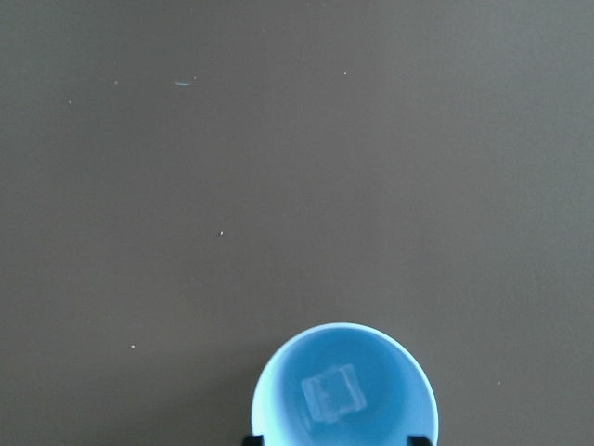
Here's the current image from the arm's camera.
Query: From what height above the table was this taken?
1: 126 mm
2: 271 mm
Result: 2: 271 mm
